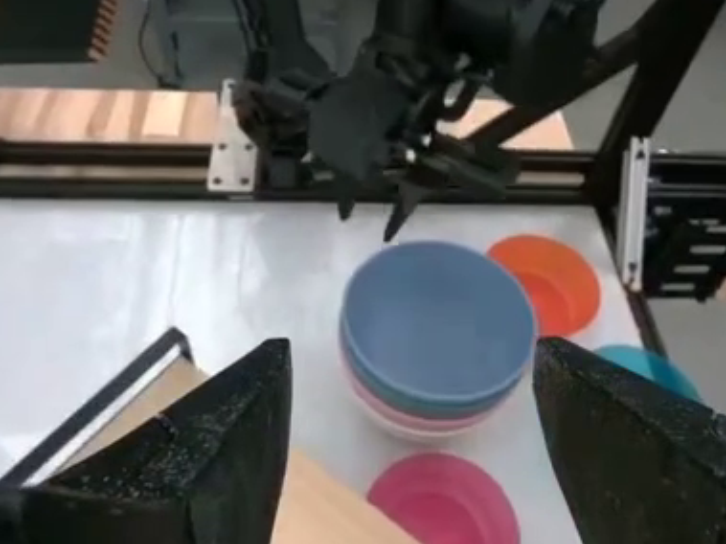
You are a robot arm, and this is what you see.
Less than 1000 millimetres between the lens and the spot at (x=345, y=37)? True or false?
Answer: False.
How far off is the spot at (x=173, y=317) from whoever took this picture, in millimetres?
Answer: 595 millimetres.
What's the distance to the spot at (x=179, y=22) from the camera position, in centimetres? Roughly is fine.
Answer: 198 centimetres.
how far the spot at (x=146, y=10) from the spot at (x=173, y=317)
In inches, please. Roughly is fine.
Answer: 81 inches.
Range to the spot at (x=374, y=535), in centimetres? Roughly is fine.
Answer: 35 centimetres.
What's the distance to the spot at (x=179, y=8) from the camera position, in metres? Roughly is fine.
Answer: 2.01 metres.
